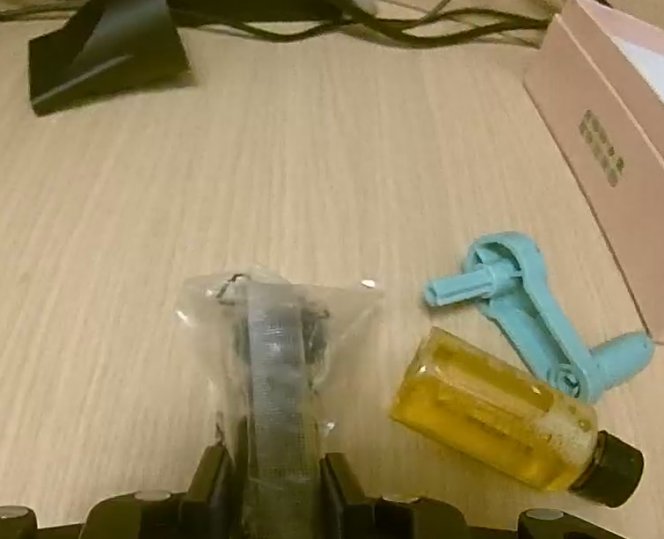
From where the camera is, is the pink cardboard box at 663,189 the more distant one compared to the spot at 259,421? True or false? True.
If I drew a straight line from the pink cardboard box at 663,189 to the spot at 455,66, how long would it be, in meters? Approximately 0.163m.
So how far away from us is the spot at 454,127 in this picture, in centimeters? Approximately 32.4cm.
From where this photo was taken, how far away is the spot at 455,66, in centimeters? Approximately 37.5cm.
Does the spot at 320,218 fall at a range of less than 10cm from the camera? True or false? False.
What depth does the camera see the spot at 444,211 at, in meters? Approximately 0.272m.
